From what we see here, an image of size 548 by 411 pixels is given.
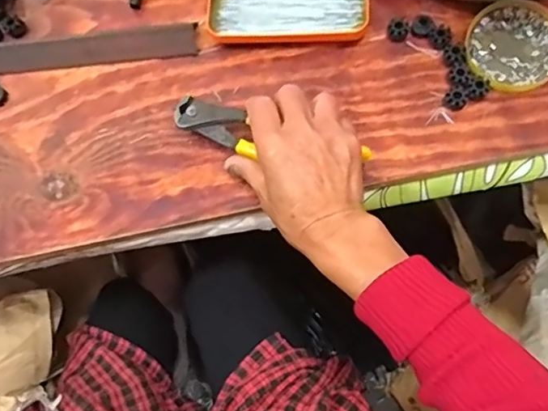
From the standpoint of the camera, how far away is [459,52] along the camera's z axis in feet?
1.515

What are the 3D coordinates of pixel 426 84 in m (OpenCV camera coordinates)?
(0.137, -0.105, 0.468)

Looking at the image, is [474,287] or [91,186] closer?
[91,186]

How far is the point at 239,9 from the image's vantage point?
507 mm

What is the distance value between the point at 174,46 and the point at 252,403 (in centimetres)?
34.5

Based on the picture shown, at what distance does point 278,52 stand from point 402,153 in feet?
0.487

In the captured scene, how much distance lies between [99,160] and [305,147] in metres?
0.204

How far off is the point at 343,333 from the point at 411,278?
823 mm

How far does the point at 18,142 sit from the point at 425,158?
14.53 inches

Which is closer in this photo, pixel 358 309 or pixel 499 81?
pixel 358 309

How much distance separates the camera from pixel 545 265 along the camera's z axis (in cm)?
69.2

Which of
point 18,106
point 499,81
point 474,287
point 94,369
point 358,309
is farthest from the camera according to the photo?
point 474,287

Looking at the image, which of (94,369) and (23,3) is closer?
(23,3)

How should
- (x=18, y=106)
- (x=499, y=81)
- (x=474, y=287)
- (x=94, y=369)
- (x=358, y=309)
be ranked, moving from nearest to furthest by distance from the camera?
(x=358, y=309), (x=499, y=81), (x=18, y=106), (x=94, y=369), (x=474, y=287)

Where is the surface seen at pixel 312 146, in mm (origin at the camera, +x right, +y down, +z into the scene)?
(29, -41, 383)

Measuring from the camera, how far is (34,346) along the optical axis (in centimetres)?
78.4

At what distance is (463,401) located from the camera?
281 mm

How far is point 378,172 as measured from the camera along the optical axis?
44.4 centimetres

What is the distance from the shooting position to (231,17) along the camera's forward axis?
0.507 meters

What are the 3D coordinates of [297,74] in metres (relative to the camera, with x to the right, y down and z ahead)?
(0.023, -0.117, 0.485)

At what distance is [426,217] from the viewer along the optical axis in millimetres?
1217

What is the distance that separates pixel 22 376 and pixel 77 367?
254 millimetres

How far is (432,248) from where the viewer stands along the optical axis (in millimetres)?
1185
